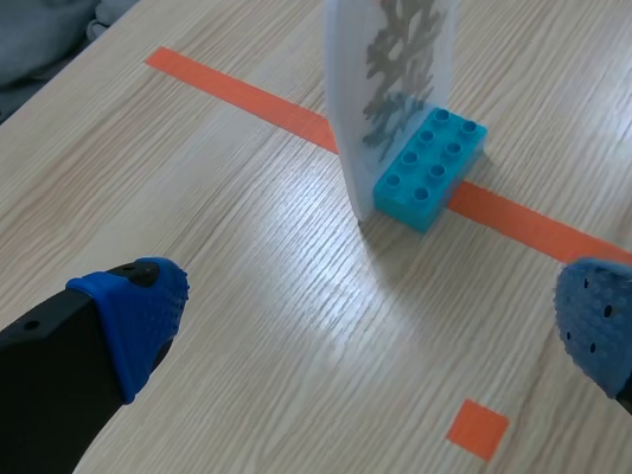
- Now find how far pixel <506, 357> is from pixel <448, 72>. I need it in centimeters.
- about 14.9 cm
- Now find how far pixel <575, 157> is from pixel <21, 417>. I need it in centimeters.
- about 26.8 cm
- Now find how far pixel <25, 333> is from pixel <457, 459>. I need it in centimeters.
- about 17.8 cm
- farther from camera: pixel <21, 417> or pixel <575, 157>?
- pixel <575, 157>
